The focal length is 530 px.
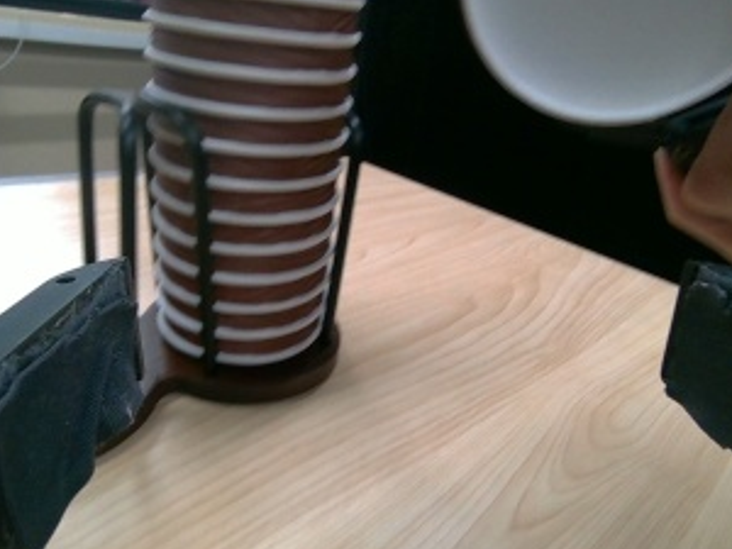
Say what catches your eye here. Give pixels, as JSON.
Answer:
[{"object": "wire rack", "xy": [206, 254]}]

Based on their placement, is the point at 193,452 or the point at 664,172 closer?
the point at 664,172

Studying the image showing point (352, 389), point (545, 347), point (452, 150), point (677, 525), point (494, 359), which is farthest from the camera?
point (452, 150)

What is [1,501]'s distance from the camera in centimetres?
5.7

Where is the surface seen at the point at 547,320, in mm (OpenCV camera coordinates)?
(126, 32, 374)

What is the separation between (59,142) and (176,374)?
144.5cm

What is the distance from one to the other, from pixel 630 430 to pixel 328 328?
16.4cm

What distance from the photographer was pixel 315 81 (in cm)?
20.0

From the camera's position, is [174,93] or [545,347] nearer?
[174,93]

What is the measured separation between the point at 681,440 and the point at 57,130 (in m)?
1.571

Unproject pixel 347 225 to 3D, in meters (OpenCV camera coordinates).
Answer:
(-0.009, -0.024, 0.259)

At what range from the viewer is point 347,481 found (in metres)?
0.217

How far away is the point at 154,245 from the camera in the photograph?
24.9 cm

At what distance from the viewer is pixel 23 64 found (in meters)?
1.278

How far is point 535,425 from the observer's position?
269mm

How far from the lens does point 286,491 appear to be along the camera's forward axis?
207mm

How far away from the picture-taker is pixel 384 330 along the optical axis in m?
0.328

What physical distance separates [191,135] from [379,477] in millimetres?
155
